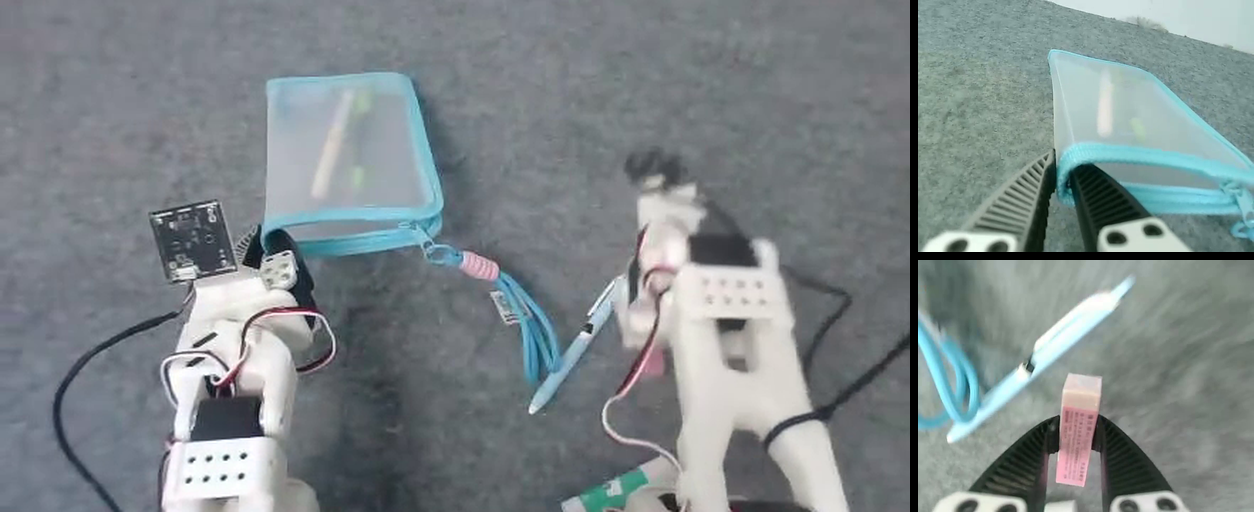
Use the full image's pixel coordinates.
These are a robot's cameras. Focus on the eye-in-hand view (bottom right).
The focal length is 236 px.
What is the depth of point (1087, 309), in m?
0.129
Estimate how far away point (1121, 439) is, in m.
0.110
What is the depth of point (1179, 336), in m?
0.140
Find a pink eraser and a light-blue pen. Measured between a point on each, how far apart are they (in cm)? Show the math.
Pink eraser: pixel (1078, 428), depth ≈ 11.7 cm
Light-blue pen: pixel (1050, 360), depth ≈ 13.9 cm
Gap in the image plane ≈ 4.0 cm
Depth gap = 13.9 − 11.7 = 2.2 cm
Total distance = √(gap in the image plane² + depth gap²) = √(4.0² + 2.2²) = 4.6 cm
